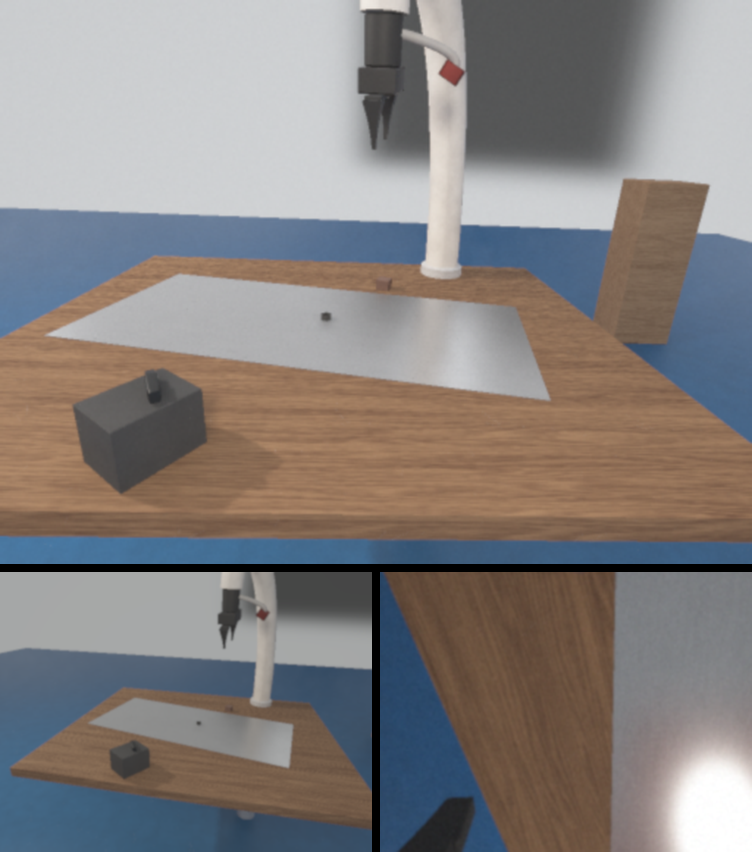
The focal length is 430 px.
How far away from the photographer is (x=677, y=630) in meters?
0.376

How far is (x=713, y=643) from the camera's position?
374 millimetres

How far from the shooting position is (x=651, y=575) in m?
0.354

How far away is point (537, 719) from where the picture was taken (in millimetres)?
474

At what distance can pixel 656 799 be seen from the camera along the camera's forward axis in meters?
0.496

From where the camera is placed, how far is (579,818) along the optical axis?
54.6 cm

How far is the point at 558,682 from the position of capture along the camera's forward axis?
44.0cm

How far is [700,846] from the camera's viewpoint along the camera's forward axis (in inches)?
20.56
